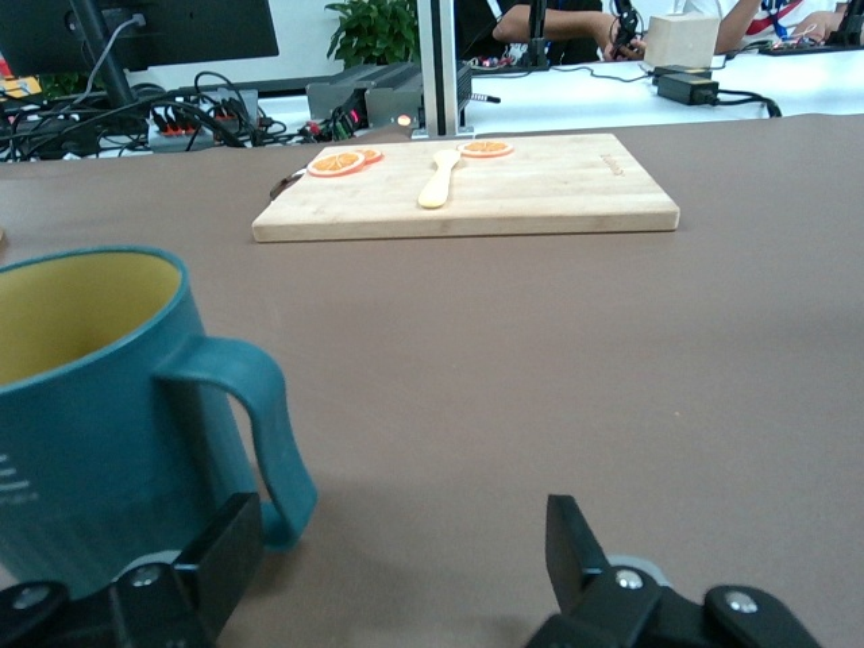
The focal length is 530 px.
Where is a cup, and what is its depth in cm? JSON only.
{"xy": [124, 455], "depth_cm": 13.5}
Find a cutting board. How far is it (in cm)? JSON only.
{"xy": [559, 182], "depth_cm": 44.7}
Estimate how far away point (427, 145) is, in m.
0.582
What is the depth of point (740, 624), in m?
0.093
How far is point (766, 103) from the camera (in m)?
0.683
